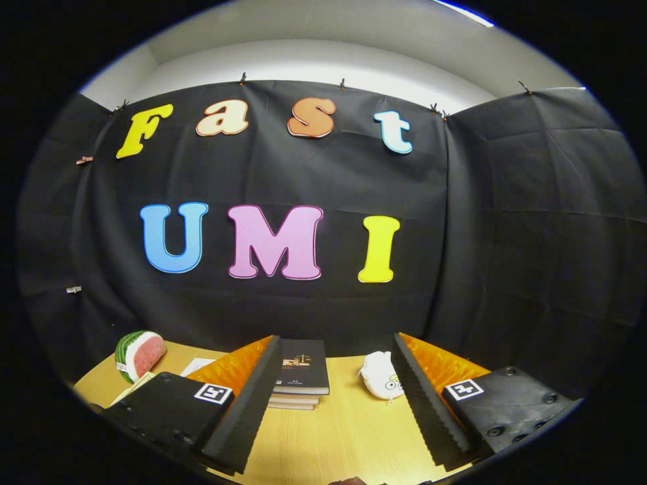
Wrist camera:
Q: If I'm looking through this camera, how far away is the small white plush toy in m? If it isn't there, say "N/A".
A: 0.479 m
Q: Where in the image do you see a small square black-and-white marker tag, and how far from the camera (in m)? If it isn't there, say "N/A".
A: 213,393, 0.061 m
